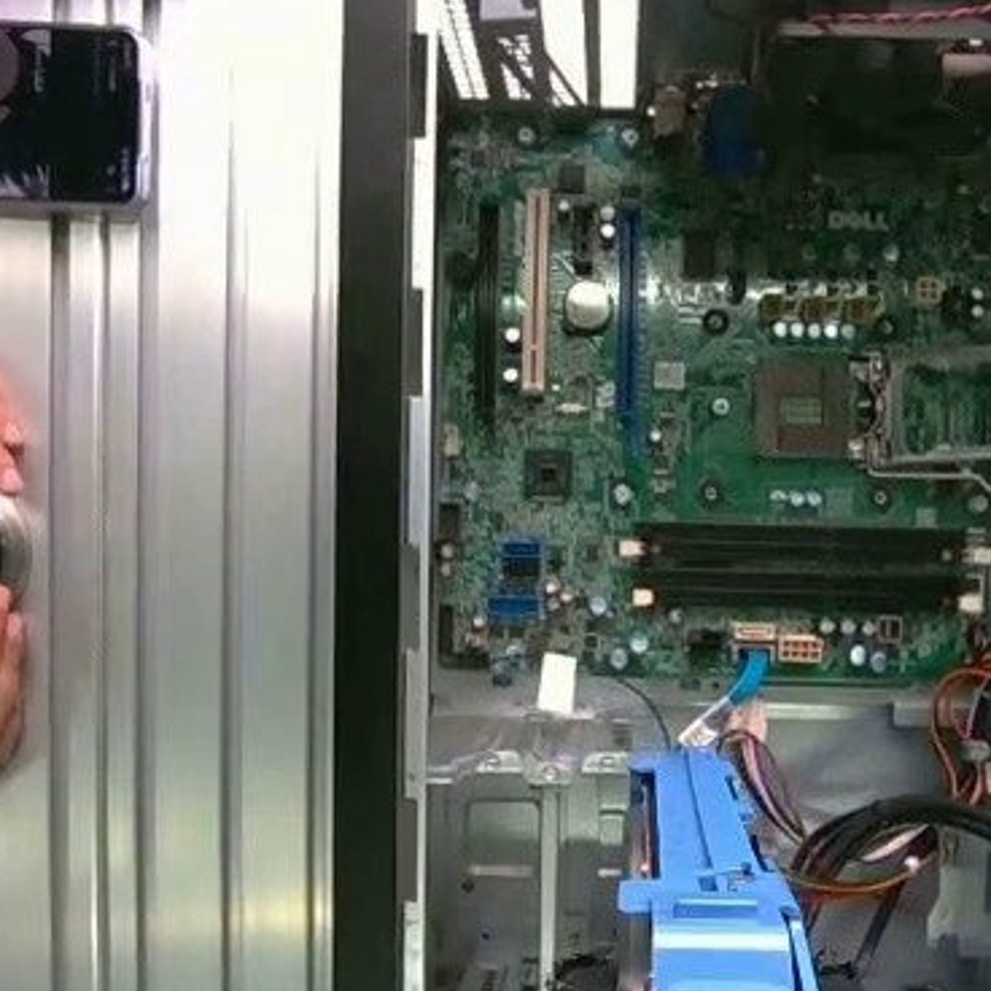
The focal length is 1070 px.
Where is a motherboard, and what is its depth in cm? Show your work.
Position in the image: (731, 407)
Opposite edges: (723, 675), (733, 166)
Apparent span = √((733 - 723)² + (675 - 166)²) = 509 px
Physical span ≈ 22.2 cm
Depth = focal length · physical span / apparent span = 1070 · 22.2 / 509 = 46.7 cm
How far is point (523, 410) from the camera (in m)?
0.464
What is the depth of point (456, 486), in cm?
46.5
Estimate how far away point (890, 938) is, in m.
0.490
